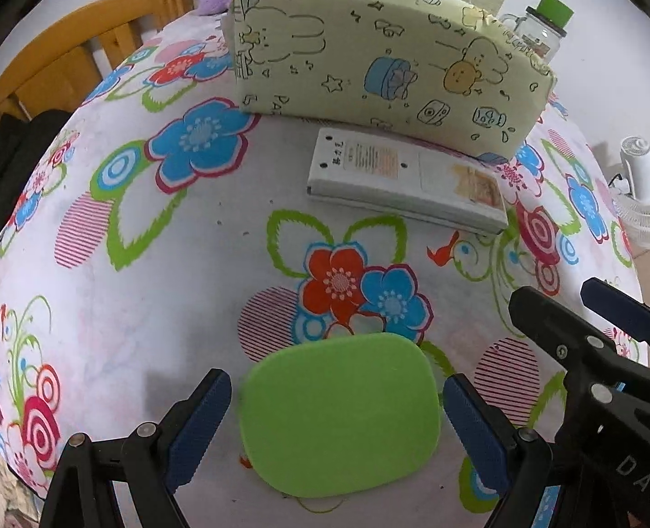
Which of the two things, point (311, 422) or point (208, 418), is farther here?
point (311, 422)

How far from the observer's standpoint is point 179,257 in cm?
13.5

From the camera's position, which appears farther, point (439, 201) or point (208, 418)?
point (439, 201)

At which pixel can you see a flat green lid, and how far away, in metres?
(339,414), 0.108 metres

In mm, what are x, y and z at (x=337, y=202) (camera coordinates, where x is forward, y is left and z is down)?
(154, -7, -34)

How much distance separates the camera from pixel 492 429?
0.06 metres

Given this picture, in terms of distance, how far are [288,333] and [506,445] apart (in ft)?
0.33

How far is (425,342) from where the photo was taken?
13.0 centimetres

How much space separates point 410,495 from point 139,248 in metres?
0.20

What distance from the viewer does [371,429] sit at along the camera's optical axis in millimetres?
106

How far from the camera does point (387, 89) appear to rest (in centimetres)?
14.6

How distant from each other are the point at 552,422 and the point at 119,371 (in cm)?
26.5

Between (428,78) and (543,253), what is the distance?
147 mm

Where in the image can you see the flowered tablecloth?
[118,295]

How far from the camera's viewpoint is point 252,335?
0.12m

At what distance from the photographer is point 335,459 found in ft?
0.33

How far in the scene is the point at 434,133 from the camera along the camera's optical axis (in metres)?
0.17

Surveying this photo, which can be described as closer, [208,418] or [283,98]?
[208,418]

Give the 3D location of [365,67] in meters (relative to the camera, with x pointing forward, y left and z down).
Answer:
(0.134, -0.022, -0.117)
